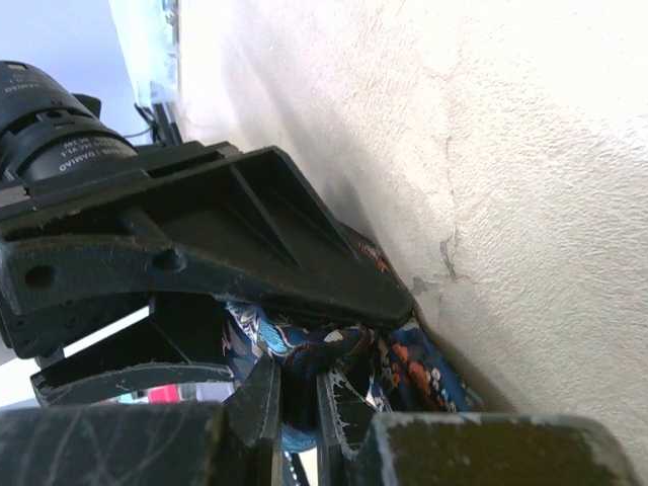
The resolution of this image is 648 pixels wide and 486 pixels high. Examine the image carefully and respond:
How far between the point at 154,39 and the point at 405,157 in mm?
395

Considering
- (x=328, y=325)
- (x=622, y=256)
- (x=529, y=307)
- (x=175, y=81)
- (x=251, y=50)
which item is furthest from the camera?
(x=175, y=81)

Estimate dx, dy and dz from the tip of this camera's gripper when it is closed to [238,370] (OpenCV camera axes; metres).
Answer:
(-0.023, 0.007, 0.008)

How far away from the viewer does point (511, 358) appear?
120 millimetres

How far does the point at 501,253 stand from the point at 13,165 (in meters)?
0.17

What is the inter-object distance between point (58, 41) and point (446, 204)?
0.77 metres

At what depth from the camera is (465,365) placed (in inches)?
5.41

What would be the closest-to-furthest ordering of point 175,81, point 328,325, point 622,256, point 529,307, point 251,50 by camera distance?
point 622,256 → point 529,307 → point 328,325 → point 251,50 → point 175,81

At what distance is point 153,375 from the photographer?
0.16 metres

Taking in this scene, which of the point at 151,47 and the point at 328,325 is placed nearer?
the point at 328,325

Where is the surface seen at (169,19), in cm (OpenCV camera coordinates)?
(-15.3, -22.1, 43.0)

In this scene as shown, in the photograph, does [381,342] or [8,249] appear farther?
[381,342]

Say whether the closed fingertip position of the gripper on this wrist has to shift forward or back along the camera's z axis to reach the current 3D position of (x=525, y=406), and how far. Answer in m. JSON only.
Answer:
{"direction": "back", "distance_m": 0.027}

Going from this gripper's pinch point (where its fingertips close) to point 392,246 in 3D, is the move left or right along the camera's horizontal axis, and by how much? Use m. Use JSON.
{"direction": "right", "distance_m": 0.032}

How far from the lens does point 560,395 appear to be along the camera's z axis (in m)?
0.11

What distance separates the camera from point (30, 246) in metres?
0.11

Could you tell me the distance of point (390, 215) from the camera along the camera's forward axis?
0.522 ft

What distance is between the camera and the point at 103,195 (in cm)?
12.7

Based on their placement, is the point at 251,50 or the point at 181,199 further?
the point at 251,50

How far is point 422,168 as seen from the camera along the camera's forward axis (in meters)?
0.14

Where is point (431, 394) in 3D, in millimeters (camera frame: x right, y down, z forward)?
(33, 46, 135)

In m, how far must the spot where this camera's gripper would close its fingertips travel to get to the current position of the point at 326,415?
0.05

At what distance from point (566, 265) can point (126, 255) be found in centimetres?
11.2

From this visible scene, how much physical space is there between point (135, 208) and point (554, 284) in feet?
0.38

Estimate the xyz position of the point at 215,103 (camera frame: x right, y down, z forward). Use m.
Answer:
(-0.089, -0.113, 0.354)

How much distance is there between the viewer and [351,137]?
0.17m

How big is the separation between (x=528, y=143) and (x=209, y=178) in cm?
9.8
